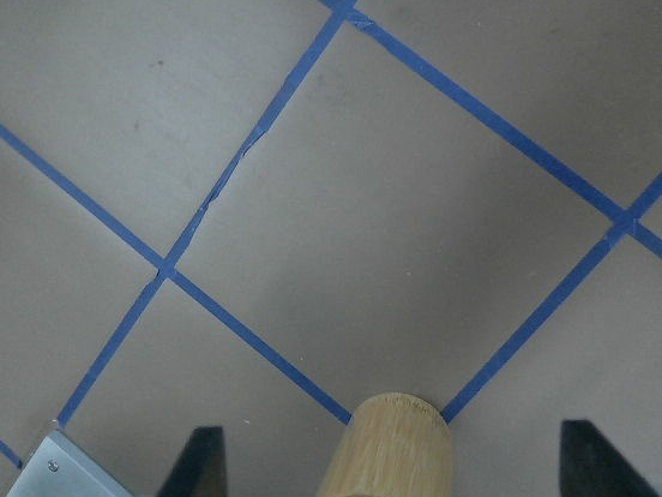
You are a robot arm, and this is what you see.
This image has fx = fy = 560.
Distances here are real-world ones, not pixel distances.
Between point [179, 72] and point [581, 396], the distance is 37.1 cm.
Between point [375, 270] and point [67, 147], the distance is 26.6 cm.
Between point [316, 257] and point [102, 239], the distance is 17.9 cm.
